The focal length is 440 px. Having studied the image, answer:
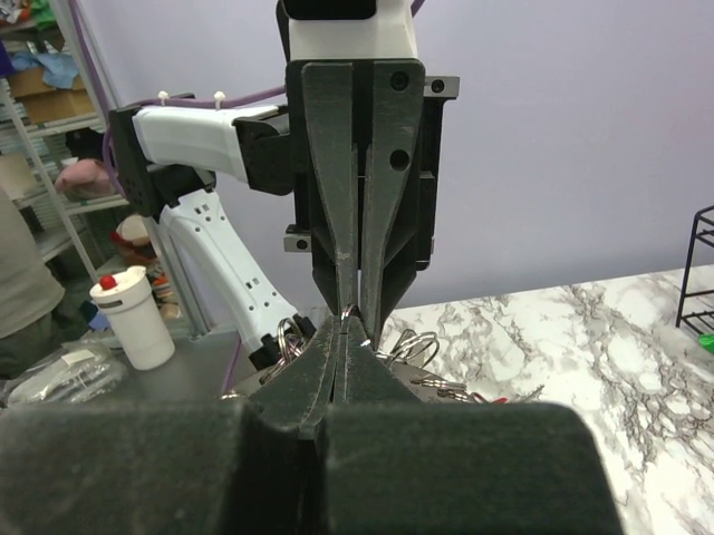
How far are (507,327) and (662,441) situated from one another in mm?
260

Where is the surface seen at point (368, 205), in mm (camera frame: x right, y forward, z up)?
(4, 177, 26)

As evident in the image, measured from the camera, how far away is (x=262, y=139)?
0.324m

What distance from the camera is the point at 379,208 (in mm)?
175

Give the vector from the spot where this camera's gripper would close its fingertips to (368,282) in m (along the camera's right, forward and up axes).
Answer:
(0.009, 0.017, 0.015)

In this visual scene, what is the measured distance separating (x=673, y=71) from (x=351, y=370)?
774mm

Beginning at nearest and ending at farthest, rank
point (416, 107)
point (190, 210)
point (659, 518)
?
point (416, 107)
point (659, 518)
point (190, 210)

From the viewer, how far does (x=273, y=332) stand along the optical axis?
50.6 cm

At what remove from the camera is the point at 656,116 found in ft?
2.172

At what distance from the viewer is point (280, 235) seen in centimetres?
77.5

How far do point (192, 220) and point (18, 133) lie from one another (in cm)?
221.2

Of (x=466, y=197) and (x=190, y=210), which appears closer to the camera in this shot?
(x=190, y=210)

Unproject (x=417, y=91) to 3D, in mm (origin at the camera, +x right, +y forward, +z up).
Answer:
(24, 180, 73)

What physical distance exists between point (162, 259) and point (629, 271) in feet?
2.729

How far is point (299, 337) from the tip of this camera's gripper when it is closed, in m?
0.368

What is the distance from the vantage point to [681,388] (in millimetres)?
514

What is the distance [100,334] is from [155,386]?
0.671ft

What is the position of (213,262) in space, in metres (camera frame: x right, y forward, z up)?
(-0.168, 0.504, 0.008)

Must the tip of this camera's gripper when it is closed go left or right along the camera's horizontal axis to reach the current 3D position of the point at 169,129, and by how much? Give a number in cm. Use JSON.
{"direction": "left", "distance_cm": 17.9}

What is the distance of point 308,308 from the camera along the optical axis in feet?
2.757

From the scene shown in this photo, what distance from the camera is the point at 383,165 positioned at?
0.591 ft

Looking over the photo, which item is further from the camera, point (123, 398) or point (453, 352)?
point (123, 398)

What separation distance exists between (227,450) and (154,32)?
2.488 feet

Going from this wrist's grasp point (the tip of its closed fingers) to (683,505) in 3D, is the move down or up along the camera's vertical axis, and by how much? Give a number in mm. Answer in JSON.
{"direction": "down", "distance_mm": 197}

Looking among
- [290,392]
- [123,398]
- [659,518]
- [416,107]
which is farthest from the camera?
[123,398]

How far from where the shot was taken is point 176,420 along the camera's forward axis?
34 mm

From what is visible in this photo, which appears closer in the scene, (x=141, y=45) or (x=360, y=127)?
(x=360, y=127)
